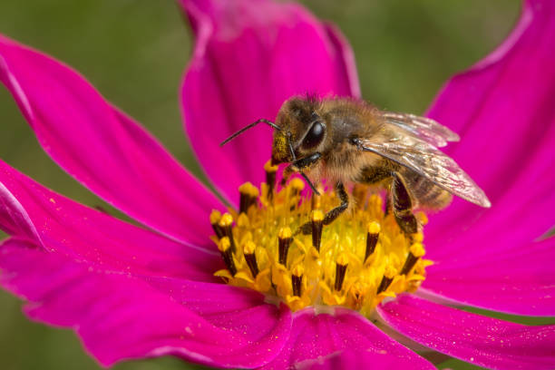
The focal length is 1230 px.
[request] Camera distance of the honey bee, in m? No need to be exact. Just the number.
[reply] 0.08
